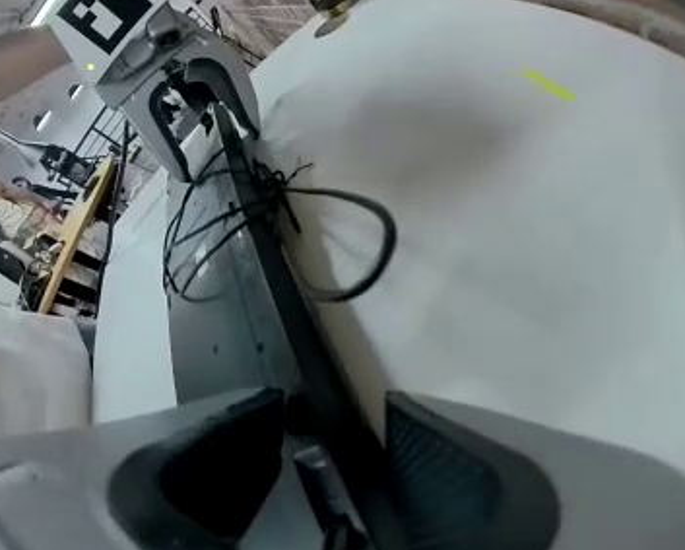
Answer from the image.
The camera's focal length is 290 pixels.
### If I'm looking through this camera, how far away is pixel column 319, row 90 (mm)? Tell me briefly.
Along the camera's viewing axis, pixel column 319, row 90 is 259 millimeters out.

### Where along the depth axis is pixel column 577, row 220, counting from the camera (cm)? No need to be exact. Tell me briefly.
Looking through the camera, pixel column 577, row 220 is about 11 centimeters away.

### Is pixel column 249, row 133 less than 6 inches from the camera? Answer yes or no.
no

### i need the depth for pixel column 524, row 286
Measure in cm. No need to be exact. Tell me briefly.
Measured from the camera, pixel column 524, row 286 is 12 centimeters away.

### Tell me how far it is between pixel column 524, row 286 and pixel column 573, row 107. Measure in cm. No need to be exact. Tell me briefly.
The distance of pixel column 524, row 286 from pixel column 573, row 107 is about 11 centimeters.

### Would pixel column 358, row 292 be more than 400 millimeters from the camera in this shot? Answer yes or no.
no

